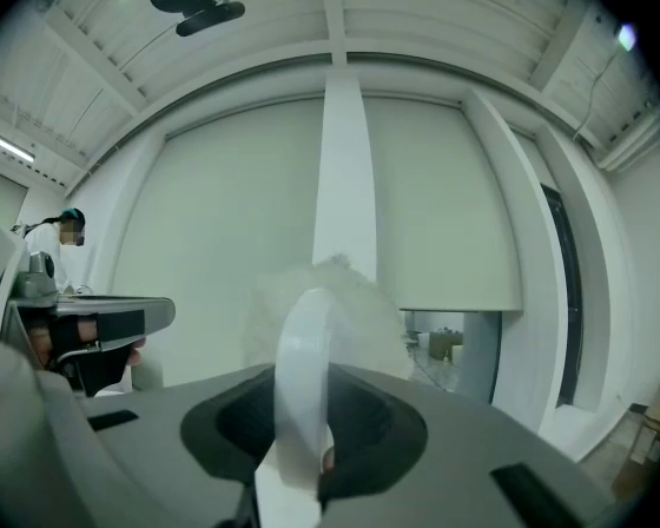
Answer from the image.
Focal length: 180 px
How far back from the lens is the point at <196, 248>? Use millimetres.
785mm
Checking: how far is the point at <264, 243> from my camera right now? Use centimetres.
78.7cm
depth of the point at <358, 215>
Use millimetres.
629mm
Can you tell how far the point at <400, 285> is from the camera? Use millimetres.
708mm
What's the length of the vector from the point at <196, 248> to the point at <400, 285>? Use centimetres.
100.7cm
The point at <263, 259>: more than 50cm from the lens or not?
yes
